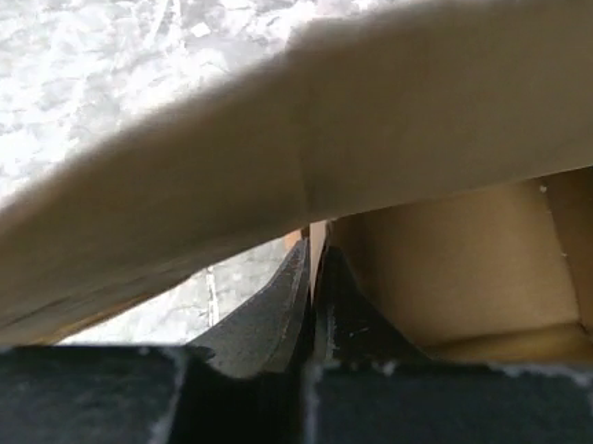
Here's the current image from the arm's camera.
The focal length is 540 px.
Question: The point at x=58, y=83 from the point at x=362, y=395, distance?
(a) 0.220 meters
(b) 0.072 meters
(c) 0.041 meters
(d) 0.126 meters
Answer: a

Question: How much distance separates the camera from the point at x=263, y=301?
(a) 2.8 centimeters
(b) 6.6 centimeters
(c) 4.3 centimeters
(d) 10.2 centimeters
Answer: d

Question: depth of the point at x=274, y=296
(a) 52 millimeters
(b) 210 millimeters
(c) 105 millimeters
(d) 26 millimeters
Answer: c

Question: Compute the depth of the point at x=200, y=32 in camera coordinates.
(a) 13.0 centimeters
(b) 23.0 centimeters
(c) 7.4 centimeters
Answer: b

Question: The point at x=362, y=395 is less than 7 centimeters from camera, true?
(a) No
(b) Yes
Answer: b

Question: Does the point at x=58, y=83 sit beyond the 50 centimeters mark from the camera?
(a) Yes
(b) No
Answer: b

